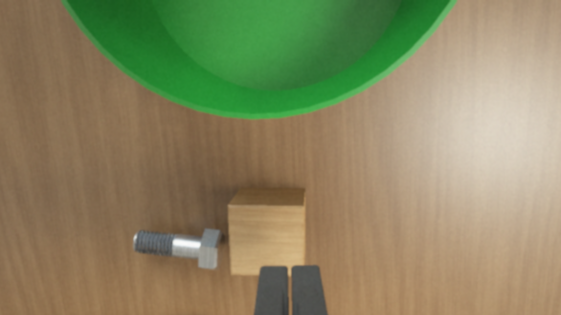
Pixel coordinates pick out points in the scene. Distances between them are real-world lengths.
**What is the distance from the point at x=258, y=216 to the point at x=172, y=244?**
Roughly 0.044 metres.

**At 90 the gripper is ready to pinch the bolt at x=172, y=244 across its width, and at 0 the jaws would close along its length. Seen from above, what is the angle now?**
Roughly 6°.

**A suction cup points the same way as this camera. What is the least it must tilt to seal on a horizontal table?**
Roughly 11°.

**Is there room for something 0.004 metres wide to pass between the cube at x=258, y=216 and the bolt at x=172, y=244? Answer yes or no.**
Yes.

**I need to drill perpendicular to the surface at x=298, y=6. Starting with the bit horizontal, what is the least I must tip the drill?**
Roughly 90°.

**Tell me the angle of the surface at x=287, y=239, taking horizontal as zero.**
Roughly 0°.

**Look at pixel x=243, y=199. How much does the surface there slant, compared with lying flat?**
Roughly 90°.

